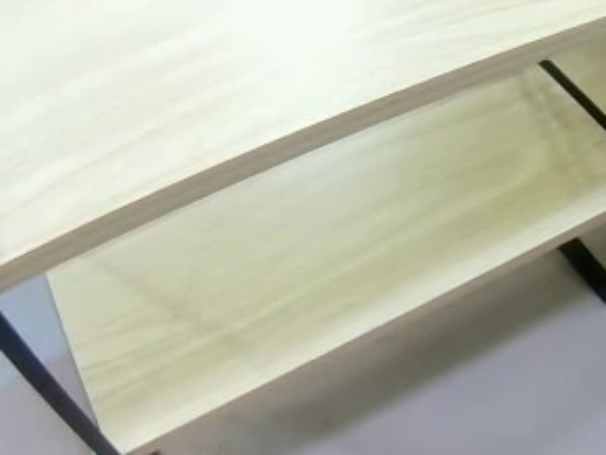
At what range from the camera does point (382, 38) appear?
1.102 ft

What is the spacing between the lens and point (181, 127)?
0.32 metres

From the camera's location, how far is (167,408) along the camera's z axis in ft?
1.44

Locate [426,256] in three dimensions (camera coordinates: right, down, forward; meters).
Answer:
(0.079, 0.019, 0.480)

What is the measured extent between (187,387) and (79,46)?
0.683 feet

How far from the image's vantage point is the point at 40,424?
0.62 metres

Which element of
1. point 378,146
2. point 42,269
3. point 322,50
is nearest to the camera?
point 42,269

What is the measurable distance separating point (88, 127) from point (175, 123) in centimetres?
4.1

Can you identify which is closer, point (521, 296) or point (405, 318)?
point (405, 318)

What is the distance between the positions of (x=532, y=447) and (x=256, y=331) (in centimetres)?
24.8

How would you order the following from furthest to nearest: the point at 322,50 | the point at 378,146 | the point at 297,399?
1. the point at 297,399
2. the point at 378,146
3. the point at 322,50

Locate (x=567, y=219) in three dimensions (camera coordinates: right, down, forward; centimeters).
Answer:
(17.7, -0.7, 48.3)

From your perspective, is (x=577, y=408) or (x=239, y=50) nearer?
(x=239, y=50)

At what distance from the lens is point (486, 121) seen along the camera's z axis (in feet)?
1.79

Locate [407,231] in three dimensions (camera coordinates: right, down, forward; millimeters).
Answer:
(69, 3, 494)

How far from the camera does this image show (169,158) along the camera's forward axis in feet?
1.00

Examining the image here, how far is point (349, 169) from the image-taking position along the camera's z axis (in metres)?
0.53

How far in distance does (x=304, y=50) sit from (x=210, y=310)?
20.2 centimetres

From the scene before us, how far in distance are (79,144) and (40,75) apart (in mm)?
58

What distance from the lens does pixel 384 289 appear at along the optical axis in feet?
1.54

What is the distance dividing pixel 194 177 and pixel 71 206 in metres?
0.05

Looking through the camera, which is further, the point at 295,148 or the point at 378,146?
the point at 378,146

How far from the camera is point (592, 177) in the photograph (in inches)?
19.73
